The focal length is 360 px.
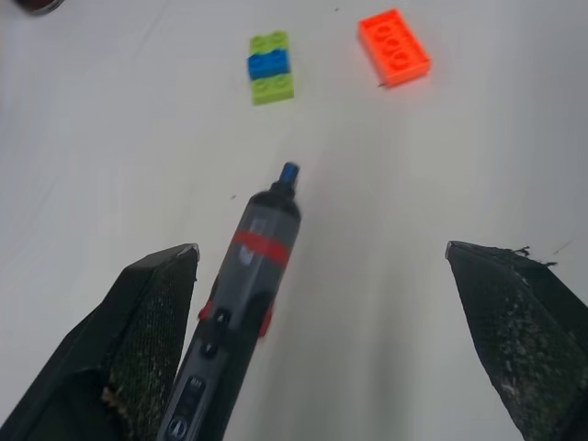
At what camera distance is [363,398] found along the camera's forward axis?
183mm

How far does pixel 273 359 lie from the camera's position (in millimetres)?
198

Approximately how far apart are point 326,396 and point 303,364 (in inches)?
0.78

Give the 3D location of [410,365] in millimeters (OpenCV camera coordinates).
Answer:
(60, 74, 185)

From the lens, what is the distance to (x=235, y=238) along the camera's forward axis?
0.622ft

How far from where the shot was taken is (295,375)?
0.193 meters

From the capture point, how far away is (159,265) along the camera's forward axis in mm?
79

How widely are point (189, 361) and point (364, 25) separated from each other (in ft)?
0.844

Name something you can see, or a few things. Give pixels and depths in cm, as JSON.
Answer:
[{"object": "screwdriver", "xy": [243, 311], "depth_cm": 17.0}]

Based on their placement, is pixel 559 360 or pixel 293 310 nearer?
pixel 559 360

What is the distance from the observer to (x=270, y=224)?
0.618 feet

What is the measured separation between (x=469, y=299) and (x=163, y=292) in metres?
0.074

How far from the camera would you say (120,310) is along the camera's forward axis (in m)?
0.064

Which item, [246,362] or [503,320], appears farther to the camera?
[246,362]

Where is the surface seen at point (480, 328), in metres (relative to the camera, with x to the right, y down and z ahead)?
(0.045, 0.026, 0.086)

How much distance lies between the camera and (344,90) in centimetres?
26.2

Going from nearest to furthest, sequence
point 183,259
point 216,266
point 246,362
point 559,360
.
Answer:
1. point 559,360
2. point 183,259
3. point 246,362
4. point 216,266

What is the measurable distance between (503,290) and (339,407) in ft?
0.445
